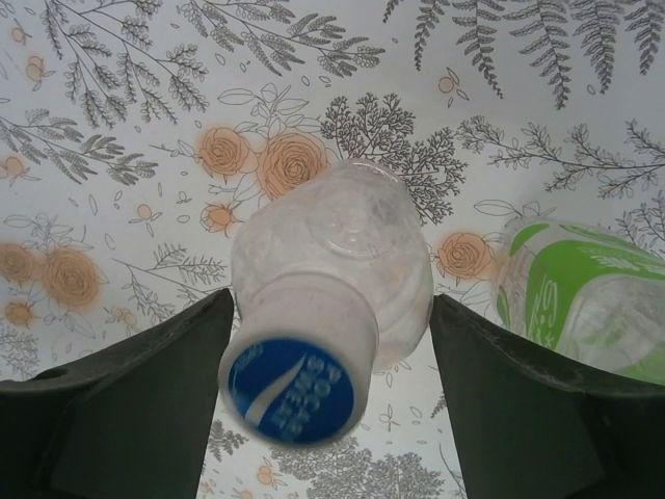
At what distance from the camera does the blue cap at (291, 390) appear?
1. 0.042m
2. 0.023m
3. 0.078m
3.
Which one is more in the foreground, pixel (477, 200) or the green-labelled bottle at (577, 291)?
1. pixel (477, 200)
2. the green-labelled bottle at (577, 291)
2.
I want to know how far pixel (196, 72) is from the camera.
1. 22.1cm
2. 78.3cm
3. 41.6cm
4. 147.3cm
1.
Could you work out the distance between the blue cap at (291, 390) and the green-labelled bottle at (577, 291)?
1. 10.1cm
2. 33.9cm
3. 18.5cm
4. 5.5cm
1.
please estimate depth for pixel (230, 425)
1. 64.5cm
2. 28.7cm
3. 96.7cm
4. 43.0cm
2.
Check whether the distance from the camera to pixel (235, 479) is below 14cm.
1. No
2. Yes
1.
